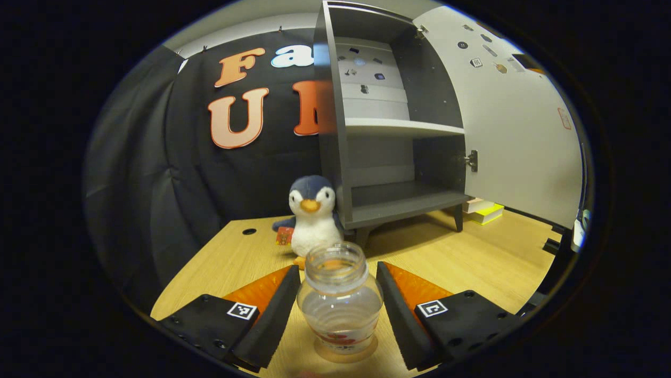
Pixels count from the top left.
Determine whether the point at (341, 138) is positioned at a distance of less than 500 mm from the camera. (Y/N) Y
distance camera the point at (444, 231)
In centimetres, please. Looks like 43.4 cm.
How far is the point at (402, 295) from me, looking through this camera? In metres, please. It's about 0.087 m away.
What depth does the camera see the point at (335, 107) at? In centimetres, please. 26.5 cm or so.
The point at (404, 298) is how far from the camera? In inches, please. Depth: 3.2 in.
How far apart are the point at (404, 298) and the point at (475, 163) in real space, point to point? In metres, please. Estimated: 0.420 m.
